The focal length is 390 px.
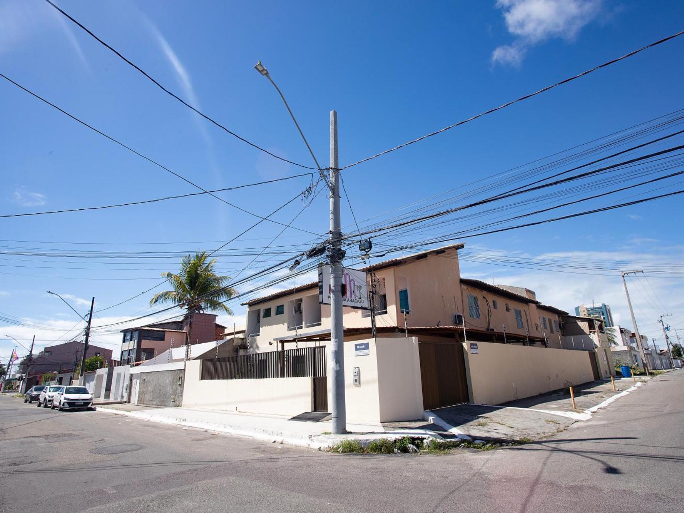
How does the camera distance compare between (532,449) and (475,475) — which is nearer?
(475,475)

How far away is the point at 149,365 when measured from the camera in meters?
27.8

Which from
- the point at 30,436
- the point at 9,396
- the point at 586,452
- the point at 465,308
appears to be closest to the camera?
the point at 586,452

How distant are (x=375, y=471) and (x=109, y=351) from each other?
83472 millimetres

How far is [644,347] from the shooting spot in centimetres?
6532

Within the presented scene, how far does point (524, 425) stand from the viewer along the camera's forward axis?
11195mm

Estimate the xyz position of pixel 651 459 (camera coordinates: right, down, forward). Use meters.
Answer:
(5.39, 3.54, 6.77)

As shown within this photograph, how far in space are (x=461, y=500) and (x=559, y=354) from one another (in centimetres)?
2199

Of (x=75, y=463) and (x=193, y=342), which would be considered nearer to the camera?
(x=75, y=463)

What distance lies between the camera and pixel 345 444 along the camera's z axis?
352 inches

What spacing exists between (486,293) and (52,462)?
23.5 metres

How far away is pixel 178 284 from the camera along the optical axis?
28200 mm

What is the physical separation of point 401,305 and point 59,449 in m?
14.4

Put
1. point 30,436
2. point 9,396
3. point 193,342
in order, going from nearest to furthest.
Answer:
point 30,436 → point 193,342 → point 9,396

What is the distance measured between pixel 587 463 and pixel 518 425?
454 centimetres

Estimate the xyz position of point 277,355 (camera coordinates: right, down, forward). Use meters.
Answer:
(-2.71, 4.18, 16.49)

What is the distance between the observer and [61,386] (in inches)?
1036

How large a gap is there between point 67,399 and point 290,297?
14.7 meters

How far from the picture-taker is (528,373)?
18940 mm

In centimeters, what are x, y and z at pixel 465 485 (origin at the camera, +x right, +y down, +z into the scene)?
(183, 339, 579)

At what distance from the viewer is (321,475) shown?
21.6ft

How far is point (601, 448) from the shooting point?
7938 mm

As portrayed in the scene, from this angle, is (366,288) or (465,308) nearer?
(366,288)
